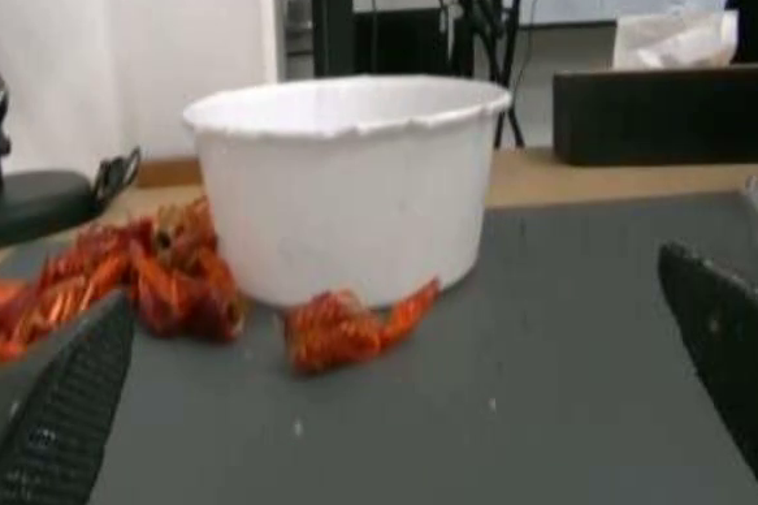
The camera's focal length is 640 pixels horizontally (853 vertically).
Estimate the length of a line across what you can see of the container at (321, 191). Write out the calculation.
True size ≈ 17.6 cm
Edges: (207, 191), (485, 191)
Apparent size = 485 − 207 = 278 px
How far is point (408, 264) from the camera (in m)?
0.38
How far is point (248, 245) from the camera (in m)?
0.39
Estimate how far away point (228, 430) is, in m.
0.29
